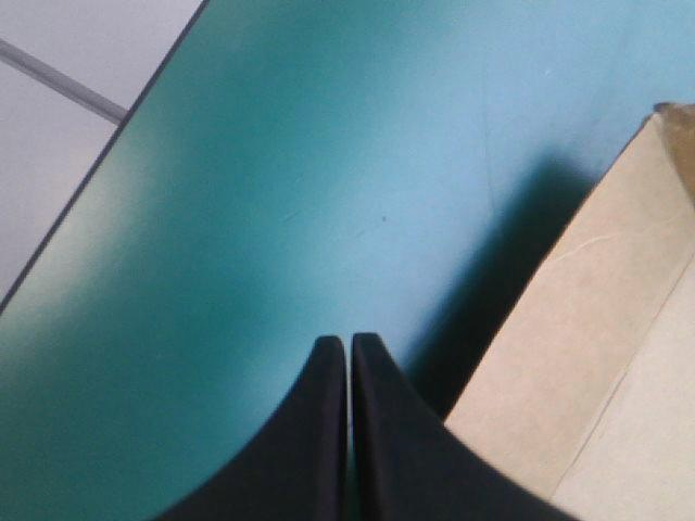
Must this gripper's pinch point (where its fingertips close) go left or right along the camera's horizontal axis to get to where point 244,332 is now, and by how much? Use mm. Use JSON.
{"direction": "left", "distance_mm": 49}

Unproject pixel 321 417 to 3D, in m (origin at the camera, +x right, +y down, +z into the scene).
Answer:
(-0.003, 0.028, 0.083)

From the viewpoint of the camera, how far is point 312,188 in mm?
267

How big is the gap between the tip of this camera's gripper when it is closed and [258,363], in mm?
148

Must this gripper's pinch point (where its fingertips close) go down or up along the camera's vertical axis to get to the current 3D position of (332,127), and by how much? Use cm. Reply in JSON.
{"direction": "up", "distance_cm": 8.5}

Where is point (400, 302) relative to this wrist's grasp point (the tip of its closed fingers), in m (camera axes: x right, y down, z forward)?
(0.028, 0.004, 0.155)

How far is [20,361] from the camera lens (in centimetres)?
23.9

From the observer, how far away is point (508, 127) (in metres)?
0.29

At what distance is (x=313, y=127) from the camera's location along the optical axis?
0.27 metres

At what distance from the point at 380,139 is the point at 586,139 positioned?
11.9cm

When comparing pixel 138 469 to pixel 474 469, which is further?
pixel 138 469

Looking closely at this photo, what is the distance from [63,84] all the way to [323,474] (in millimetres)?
241

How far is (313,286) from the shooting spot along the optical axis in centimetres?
26.6

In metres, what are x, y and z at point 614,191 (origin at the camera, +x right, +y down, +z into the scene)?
(0.134, -0.021, 0.268)

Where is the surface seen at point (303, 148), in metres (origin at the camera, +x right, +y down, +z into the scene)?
(-0.020, -0.043, 0.267)

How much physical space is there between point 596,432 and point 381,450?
271 millimetres

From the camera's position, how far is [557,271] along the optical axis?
0.26m

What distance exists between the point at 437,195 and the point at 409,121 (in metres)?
0.04

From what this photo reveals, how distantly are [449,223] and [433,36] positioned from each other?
0.10m

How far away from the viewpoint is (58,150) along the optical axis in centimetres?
24.7

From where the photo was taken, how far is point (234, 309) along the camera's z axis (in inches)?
10.14

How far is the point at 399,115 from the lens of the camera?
0.28 meters

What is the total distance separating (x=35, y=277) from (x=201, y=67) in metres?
0.12

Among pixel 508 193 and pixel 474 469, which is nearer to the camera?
pixel 474 469
